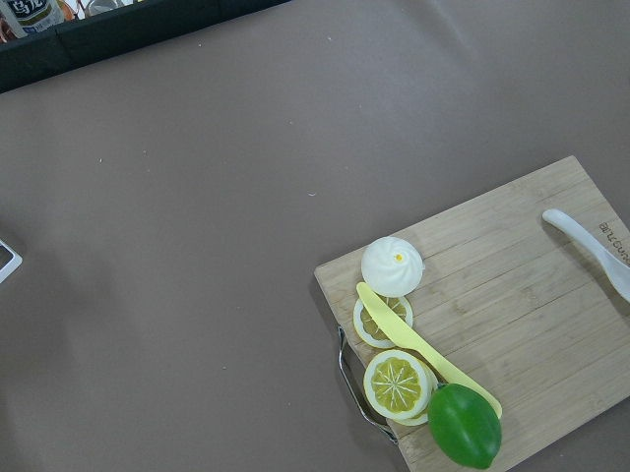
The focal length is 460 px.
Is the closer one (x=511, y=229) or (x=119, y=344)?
(x=119, y=344)

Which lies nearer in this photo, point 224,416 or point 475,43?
point 224,416

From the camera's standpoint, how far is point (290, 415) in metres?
0.42

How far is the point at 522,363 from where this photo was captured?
1.420ft

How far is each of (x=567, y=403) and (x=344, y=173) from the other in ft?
1.03

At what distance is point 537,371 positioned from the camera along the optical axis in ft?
1.42

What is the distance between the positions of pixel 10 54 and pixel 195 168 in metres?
0.23

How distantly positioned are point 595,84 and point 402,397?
1.546ft

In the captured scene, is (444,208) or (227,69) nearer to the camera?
(444,208)

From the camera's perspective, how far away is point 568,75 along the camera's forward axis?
580 mm

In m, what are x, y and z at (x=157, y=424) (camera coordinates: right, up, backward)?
(-0.141, -0.166, -0.408)

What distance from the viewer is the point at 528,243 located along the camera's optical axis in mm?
478

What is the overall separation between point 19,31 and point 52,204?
0.662 ft

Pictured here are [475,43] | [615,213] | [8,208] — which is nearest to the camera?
[8,208]

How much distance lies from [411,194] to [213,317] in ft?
0.82

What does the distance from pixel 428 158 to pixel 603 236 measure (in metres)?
0.20

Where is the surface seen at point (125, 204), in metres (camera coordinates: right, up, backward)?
(-0.199, 0.036, -0.479)

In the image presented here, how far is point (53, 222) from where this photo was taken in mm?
467

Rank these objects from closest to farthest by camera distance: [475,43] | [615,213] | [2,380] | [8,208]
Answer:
[2,380] < [8,208] < [615,213] < [475,43]

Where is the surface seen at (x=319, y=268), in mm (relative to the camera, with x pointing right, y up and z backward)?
(4, -30, -453)

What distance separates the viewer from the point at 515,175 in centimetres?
52.3

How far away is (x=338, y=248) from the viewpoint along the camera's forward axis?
0.48 meters

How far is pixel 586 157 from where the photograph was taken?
538 millimetres
